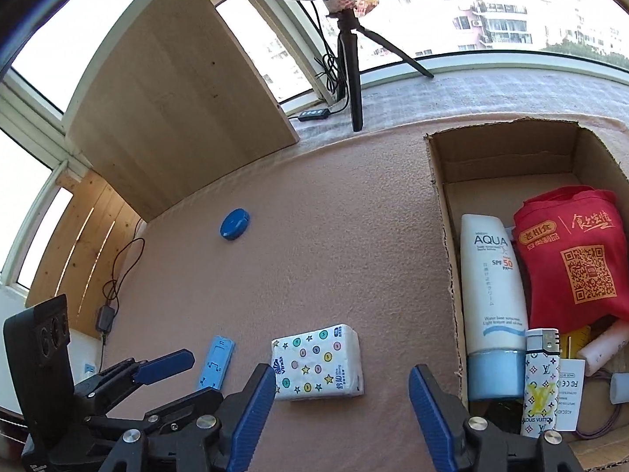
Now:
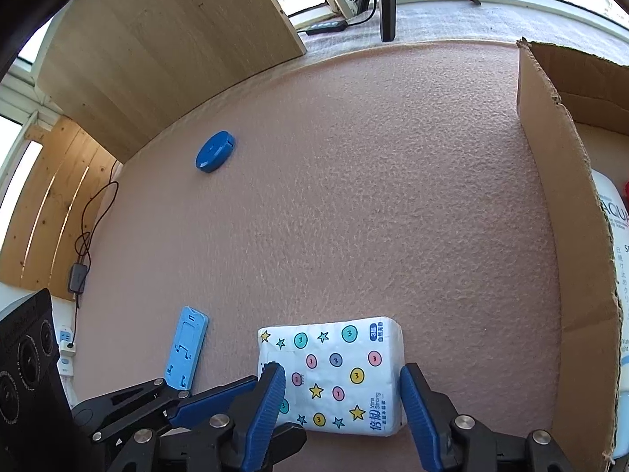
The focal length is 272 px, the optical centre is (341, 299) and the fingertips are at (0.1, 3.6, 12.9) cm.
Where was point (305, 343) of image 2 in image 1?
[299, 343]
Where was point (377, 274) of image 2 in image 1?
[342, 304]
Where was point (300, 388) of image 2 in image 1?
[296, 369]
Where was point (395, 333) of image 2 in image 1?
[350, 332]
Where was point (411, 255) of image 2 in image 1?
[362, 292]
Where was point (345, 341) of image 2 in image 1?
[321, 339]
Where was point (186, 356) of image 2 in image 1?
[216, 369]
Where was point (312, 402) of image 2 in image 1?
[303, 377]
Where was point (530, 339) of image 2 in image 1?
[440, 334]
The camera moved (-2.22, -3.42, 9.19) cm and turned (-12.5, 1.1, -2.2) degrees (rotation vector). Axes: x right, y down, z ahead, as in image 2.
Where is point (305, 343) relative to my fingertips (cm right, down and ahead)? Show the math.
Match in image 1: (299, 343)
Lens distortion: small
Corrected for the turn = (299, 343) rotated by (12.5, -1.1, 2.2) degrees = (294, 282)
Parallax in y = 282 − 343 = -61 px
Pixels from centre = 282 − 299 = -17 px
Depth = (focal length × move down − pixels from centre × move ahead) / parallax = (272 × (-3.42) − (-17) × 9.19) / (-61) = (-930.24 − (-156.23)) / (-61) = -774.01 / (-61) = 12.7 cm
Right of the camera = (x − centre x) × depth / focal length = (305 − 341) × 12.7 / 272 = -1.7 cm
Down from the camera = (y − centre y) × depth / focal length = (343 − 299) × 12.7 / 272 = 2.1 cm
Offset = (right, down, depth) − fingertips = (-1.7, 2.1, 12.7) − (0.1, 3.6, 12.9) = (-1.8, -1.5, -0.2) cm
Between the fingers? maybe
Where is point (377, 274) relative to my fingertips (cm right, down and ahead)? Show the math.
Match in image 1: (342, 304)
Lens distortion: small
Corrected for the turn = (342, 304) rotated by (12.5, -1.1, 2.2) degrees = (338, 244)
Parallax in x = 338 − 377 = -39 px
Pixels from centre = 338 − 341 = -3 px
Depth = (focal length × move right − pixels from centre × move ahead) / parallax = (272 × (-2.22) − (-3) × 9.19) / (-39) = (-603.84 − (-27.57)) / (-39) = -576.27 / (-39) = 14.8 cm
Right of the camera = (x − centre x) × depth / focal length = (377 − 341) × 14.8 / 272 = 2.0 cm
Down from the camera = (y − centre y) × depth / focal length = (274 − 299) × 14.8 / 272 = -1.4 cm
Offset = (right, down, depth) − fingertips = (2.0, -1.4, 14.8) − (0.1, 3.6, 12.9) = (1.9, -5.0, 1.9) cm
Between the fingers? no
